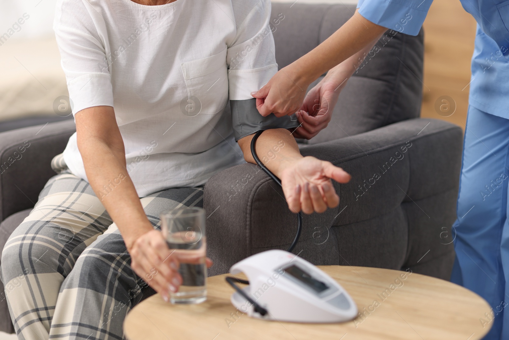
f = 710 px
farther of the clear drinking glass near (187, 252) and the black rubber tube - The black rubber tube.
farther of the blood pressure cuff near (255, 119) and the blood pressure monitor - The blood pressure cuff.
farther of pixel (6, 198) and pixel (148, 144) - Pixel (6, 198).
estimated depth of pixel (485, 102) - 1185 mm.
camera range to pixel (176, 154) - 1269 mm.
